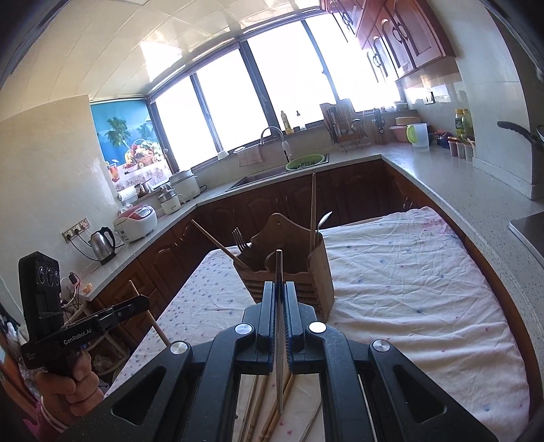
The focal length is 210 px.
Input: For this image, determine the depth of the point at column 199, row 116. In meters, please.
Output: 1.973 m
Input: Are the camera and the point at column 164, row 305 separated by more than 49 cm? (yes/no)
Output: yes
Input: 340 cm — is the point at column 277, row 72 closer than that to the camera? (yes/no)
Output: yes
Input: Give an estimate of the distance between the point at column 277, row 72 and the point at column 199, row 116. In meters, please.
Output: 0.987 m
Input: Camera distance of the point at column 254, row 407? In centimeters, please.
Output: 22.6 cm
